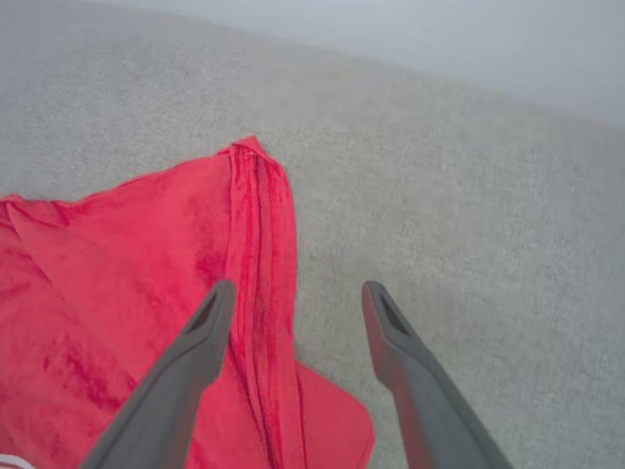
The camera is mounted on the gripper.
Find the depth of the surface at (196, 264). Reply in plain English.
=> It's about 219 millimeters away.
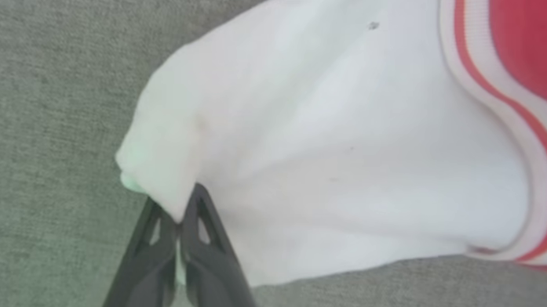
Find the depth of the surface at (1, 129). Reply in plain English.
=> It's about 106 millimeters away.
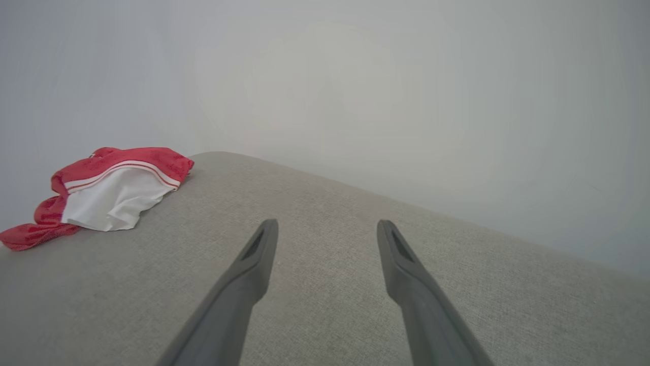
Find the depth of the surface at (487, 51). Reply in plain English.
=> It's about 348 millimeters away.
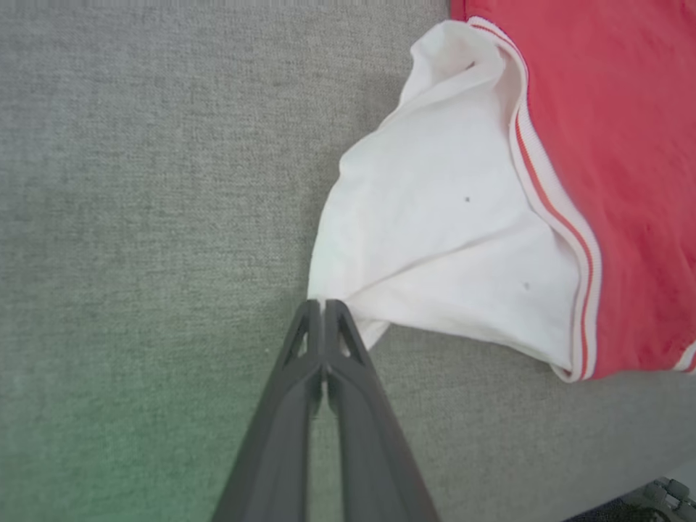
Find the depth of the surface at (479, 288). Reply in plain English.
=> It's about 129 millimeters away.
